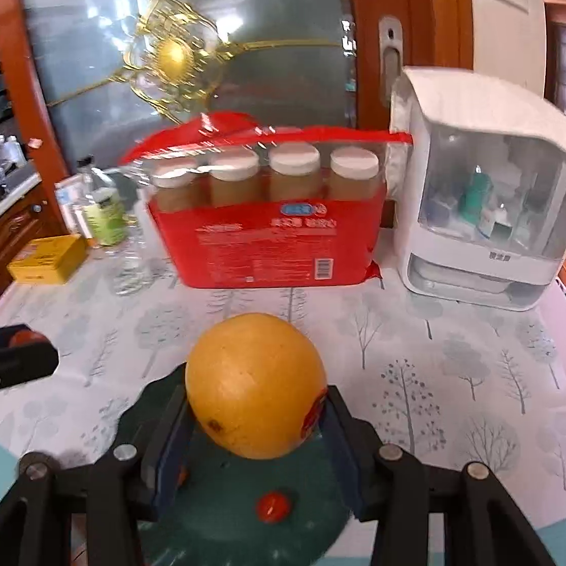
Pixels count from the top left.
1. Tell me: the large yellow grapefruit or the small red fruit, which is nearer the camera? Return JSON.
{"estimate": "large yellow grapefruit"}
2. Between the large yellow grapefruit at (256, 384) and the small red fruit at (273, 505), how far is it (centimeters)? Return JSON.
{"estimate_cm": 19.4}
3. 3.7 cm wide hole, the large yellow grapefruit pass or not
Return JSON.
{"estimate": false}
